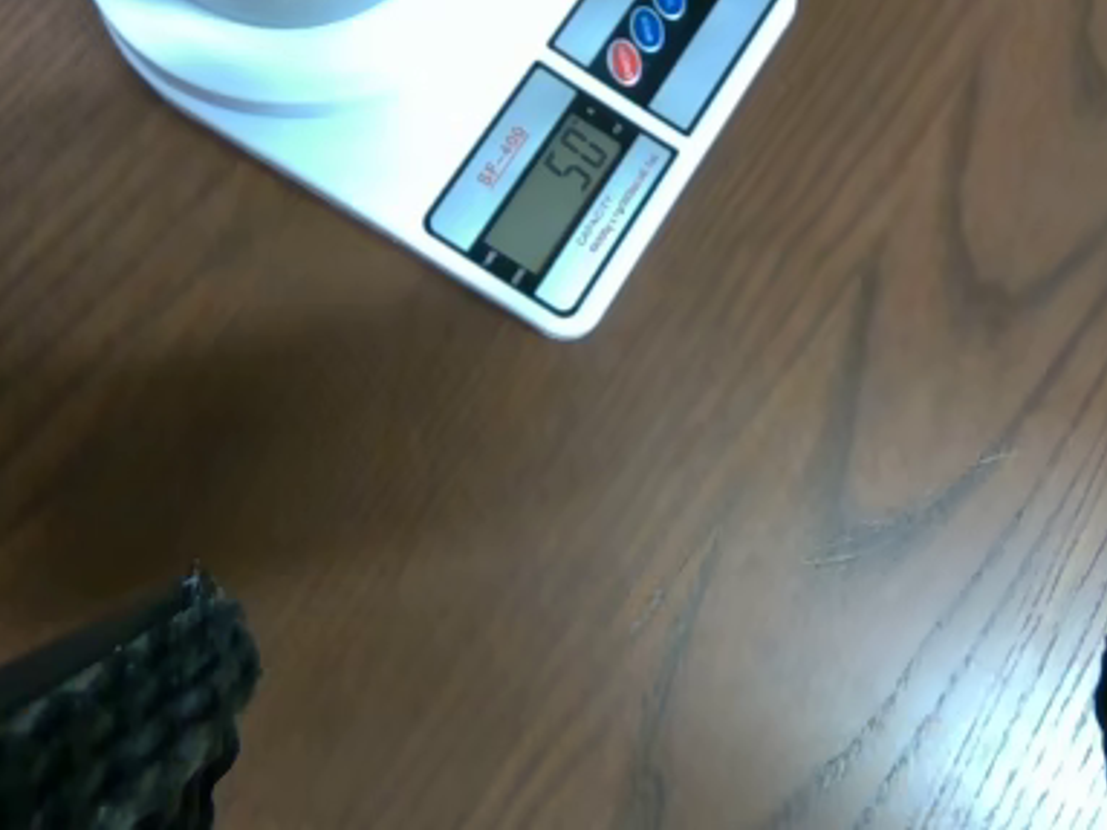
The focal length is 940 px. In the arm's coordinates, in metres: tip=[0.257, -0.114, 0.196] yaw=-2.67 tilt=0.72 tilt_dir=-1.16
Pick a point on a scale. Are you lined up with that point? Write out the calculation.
Scale: at (498, 111)
Where the gripper would land if lowered straight down: (642, 589)
Error right in the image ≈ -0.050 m
Error up in the image ≈ 0.147 m
Image right, in the arm's axes = (cos(yaw), sin(yaw)) = (cos(-2.67), sin(-2.67)) = (-0.891, -0.454)
Image up, in the arm's axes = (-sin(yaw), cos(yaw)) = (0.454, -0.891)
Move = error right × image right + error up × image up = -0.050 × (-0.891, -0.454) + 0.147 × (0.454, -0.891) = (0.111, -0.108) m
Target = tip + move = (0.257, -0.114) + (0.111, -0.108) = (0.368, -0.222) m
Distance to move = √(0.111² + (-0.108)²) = 0.155 m
Lined up (within 0.02 m)? 0.155 ≥ 0.02, so no
